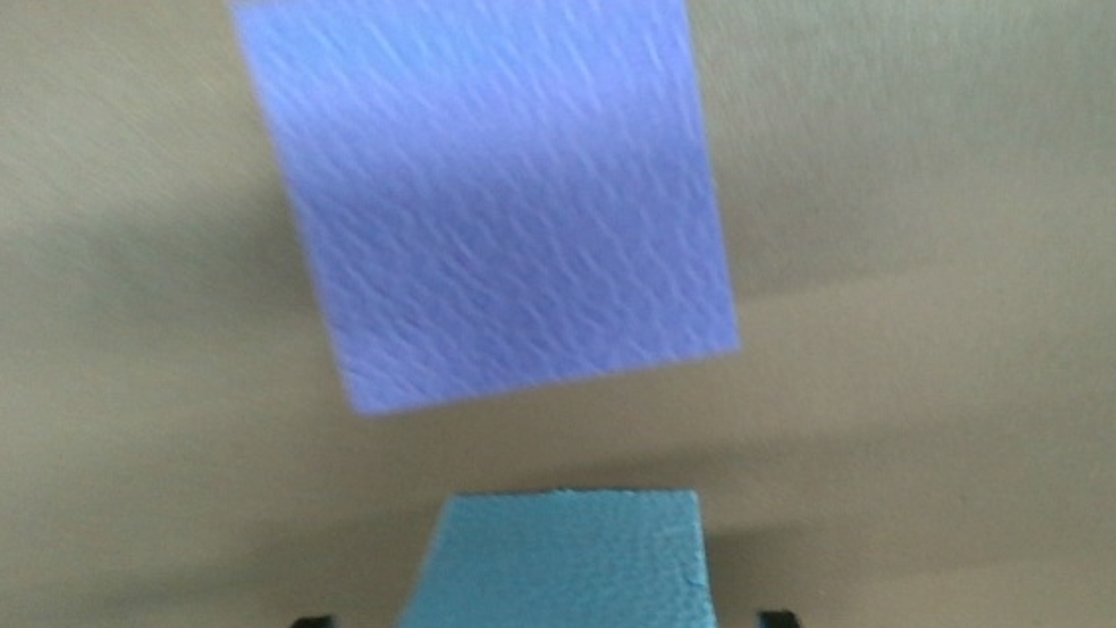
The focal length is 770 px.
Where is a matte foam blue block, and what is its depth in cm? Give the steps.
Pixel: (482, 111)
Edge pixels: (295, 208), (702, 127)
Size in pixels = sqrt((702 - 295)**2 + (208 - 127)**2) = 415 px
True size ~ 9.1 cm
Depth = focal length * true size / size in pixels = 770 * 9.1 / 415 = 16.9 cm
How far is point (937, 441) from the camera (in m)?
0.177
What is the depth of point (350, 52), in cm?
15.8
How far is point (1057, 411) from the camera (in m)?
0.174
